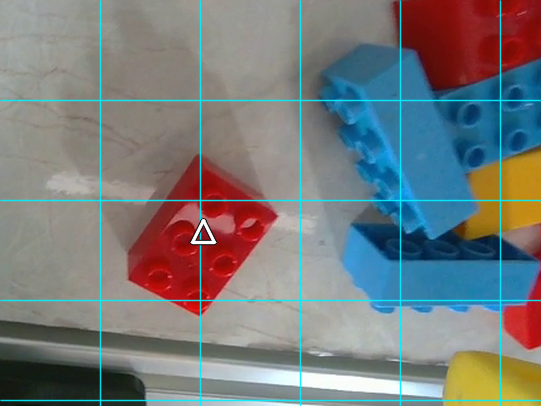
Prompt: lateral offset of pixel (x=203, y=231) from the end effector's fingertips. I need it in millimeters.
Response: left 2

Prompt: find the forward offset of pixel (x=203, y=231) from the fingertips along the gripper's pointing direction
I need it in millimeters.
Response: 72

